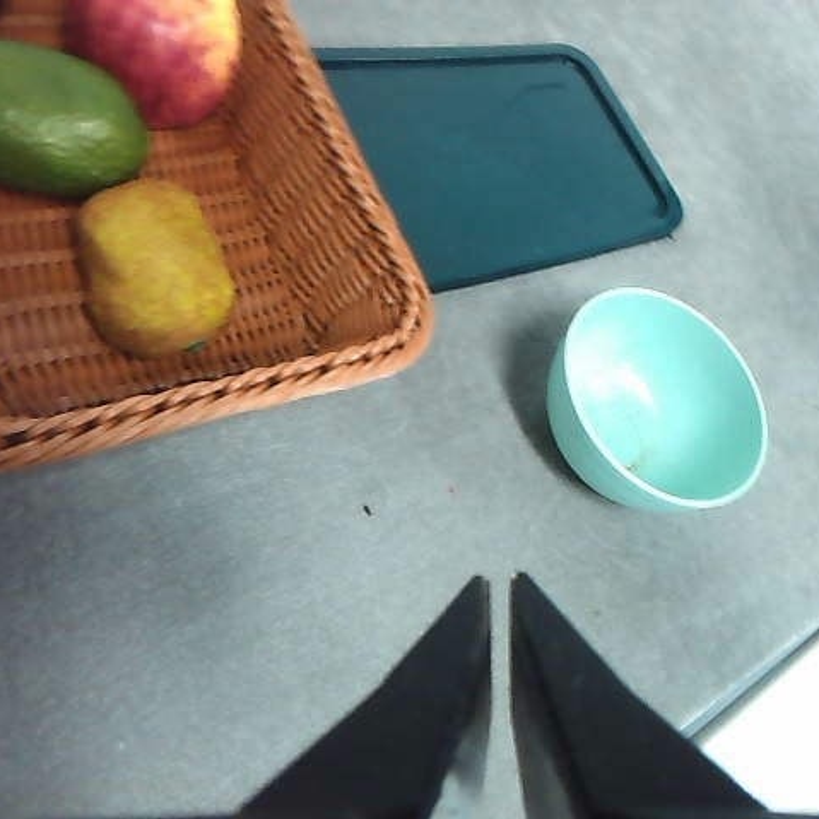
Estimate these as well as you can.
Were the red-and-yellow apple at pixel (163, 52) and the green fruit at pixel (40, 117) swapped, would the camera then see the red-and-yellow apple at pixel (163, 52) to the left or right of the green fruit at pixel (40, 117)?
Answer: left
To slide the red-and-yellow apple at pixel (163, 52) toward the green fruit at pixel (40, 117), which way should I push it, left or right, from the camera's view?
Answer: left
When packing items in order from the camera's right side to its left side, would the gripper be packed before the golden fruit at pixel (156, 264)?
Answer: yes
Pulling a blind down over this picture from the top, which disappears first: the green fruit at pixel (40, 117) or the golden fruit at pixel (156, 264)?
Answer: the green fruit
